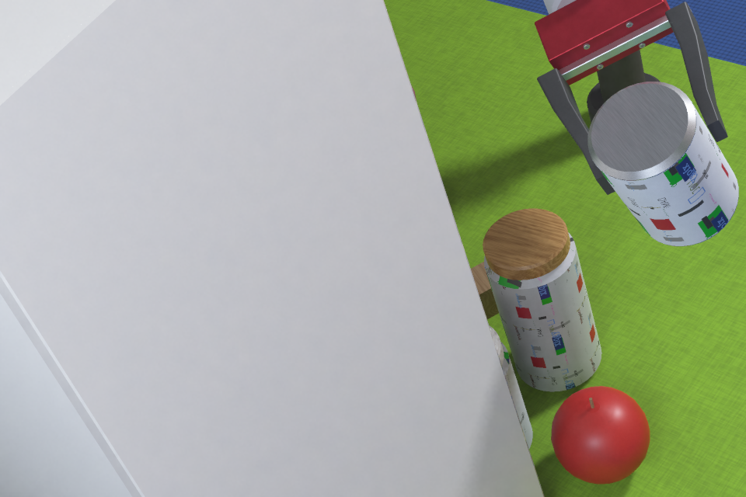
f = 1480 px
**Estimate the camera's range to the can at (664,163). Give it in centimetres. Answer in a sentence.**
The distance between the camera and the can at (664,163) comes out to 94.6 cm.

**For my depth test, please say which of the spot at (573,151) and the jar at (542,299) is the farther object. Answer in a sentence.**
Of the spot at (573,151) and the jar at (542,299), the more remote from the camera is the spot at (573,151).

**What depth does the camera see the spot at (447,429) at, in centimetres? Answer in a sentence.**
The z-distance from the camera to the spot at (447,429) is 96.9 cm.

